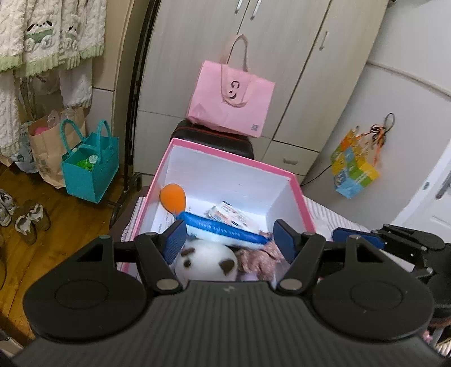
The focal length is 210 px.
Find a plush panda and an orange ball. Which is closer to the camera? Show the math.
Plush panda: pixel (202, 260), depth ~ 20.8 cm
Orange ball: pixel (172, 198), depth ~ 31.8 cm
Comparison: 20.8 < 31.8
Closer to the camera: plush panda
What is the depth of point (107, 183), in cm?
89.5
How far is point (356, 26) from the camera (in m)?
0.715
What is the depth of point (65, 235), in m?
0.789
